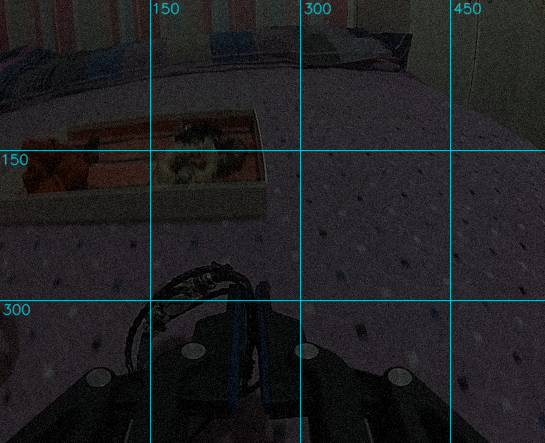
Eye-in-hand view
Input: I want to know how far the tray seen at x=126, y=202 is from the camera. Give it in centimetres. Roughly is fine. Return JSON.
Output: {"estimate_cm": 25}
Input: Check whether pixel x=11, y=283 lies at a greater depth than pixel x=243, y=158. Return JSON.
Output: {"estimate": false}
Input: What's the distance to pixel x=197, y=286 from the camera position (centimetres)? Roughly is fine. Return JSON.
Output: {"estimate_cm": 13}
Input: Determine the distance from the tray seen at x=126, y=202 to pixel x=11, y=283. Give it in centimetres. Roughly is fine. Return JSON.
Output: {"estimate_cm": 13}
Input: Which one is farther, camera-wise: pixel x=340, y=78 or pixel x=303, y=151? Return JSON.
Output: {"estimate": "pixel x=340, y=78"}
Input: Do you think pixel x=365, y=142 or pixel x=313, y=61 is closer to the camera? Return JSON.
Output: {"estimate": "pixel x=365, y=142"}
